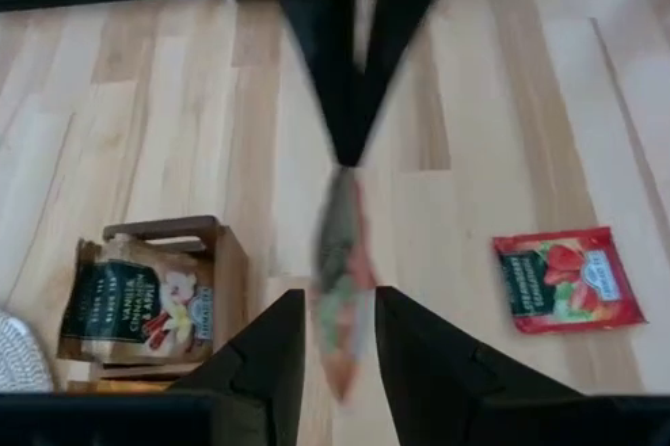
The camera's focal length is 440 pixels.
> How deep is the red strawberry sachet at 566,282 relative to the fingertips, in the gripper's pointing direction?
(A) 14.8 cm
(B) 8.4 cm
(A) 14.8 cm
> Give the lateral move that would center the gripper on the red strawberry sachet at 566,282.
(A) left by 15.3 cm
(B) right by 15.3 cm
(B) right by 15.3 cm
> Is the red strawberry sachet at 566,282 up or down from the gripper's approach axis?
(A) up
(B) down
(B) down
